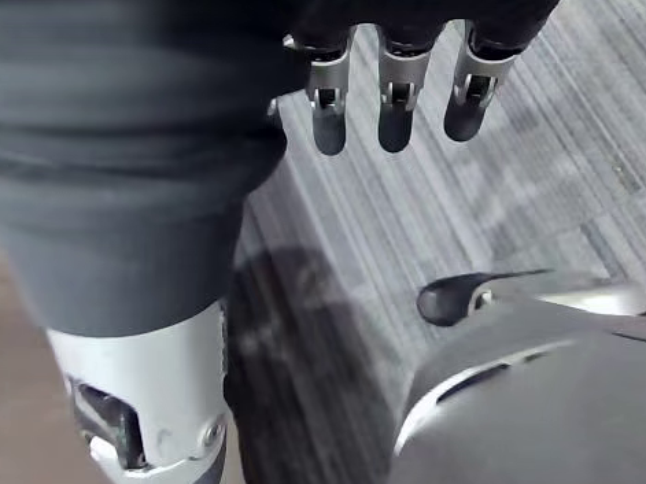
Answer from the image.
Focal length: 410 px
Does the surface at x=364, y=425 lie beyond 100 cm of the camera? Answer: No
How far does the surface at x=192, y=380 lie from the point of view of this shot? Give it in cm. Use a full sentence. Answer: From the lens, the surface at x=192, y=380 is about 7.3 cm away.
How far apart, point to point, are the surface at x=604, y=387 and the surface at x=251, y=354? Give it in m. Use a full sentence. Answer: Between the surface at x=604, y=387 and the surface at x=251, y=354, the distance is 0.569 m.
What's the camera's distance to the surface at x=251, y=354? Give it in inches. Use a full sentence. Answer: The camera is separated from the surface at x=251, y=354 by 25.9 in.
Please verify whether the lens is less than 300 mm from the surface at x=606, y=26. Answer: No
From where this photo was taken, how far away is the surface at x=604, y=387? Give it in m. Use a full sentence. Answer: Along the camera's viewing axis, the surface at x=604, y=387 is 0.142 m out.
